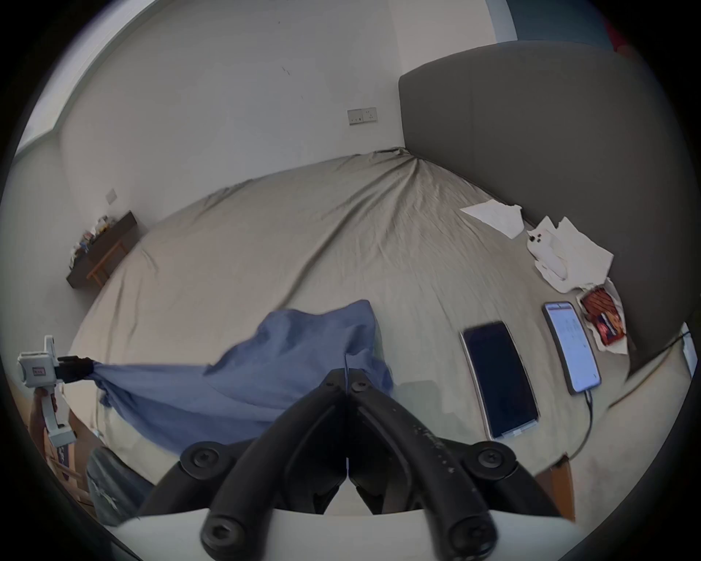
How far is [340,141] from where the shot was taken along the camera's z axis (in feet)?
3.630

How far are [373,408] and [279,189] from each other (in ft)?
3.177

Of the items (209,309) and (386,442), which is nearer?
(386,442)

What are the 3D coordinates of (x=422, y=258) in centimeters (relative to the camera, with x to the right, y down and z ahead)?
(13.5, -4.2, 37.6)

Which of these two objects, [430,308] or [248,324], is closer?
[430,308]

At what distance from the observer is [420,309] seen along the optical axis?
0.974ft

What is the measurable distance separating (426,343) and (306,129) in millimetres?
1322

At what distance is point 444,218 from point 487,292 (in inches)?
9.80

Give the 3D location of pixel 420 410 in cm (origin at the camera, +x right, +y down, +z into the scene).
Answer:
(8.0, 14.8, 19.9)

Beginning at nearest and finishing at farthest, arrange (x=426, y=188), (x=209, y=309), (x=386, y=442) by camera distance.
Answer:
(x=386, y=442)
(x=209, y=309)
(x=426, y=188)

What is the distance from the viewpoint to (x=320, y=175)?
0.908 m

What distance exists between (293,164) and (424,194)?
3.159 ft

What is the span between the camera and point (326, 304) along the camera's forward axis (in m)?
0.332

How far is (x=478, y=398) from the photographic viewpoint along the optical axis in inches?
7.49

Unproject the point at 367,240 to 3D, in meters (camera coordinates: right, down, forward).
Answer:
(0.036, -0.088, 0.445)

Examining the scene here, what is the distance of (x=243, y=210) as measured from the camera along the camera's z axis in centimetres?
75.2

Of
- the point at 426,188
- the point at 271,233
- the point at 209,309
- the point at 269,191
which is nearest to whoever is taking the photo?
the point at 209,309

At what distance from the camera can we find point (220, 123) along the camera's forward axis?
878 millimetres

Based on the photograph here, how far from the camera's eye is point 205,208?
961 millimetres

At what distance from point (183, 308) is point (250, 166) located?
113.0 cm

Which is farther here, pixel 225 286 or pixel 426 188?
pixel 426 188

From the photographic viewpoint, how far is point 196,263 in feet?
1.680

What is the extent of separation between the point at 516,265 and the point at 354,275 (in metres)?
0.323
